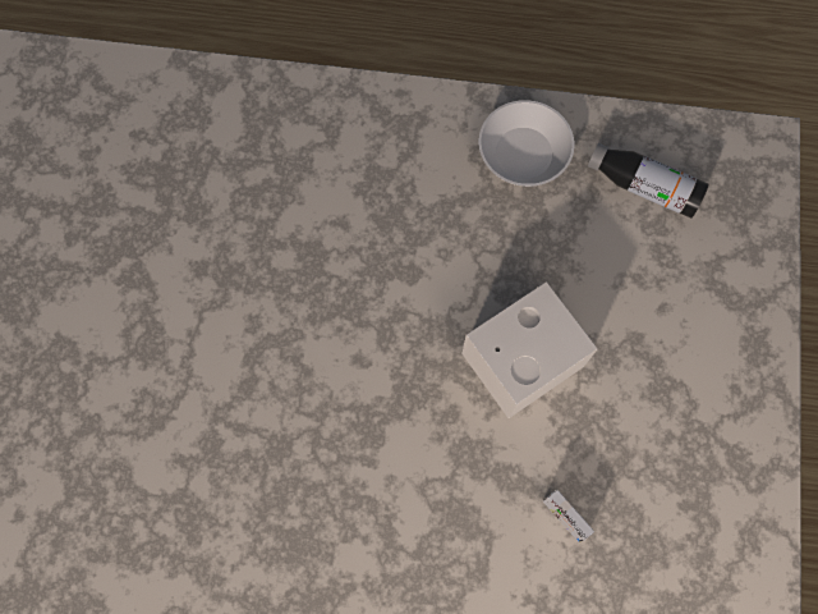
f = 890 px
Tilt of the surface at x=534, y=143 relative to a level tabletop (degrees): 0
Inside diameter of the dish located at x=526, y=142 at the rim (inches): 4.2
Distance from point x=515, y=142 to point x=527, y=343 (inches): 11.2
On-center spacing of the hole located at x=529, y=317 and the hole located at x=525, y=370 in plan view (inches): 2.2
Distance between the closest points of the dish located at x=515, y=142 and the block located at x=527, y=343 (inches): 5.3
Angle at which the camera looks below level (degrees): 73
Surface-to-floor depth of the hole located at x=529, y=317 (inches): 0.3
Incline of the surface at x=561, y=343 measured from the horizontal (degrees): 0
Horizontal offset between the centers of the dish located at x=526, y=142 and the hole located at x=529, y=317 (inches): 9.1
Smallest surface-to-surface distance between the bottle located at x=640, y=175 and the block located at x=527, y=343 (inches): 6.8
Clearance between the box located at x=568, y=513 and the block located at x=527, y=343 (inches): 3.6
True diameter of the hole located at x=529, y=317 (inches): 0.9
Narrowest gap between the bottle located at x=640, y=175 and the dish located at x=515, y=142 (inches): 0.8
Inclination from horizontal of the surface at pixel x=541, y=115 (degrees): 55
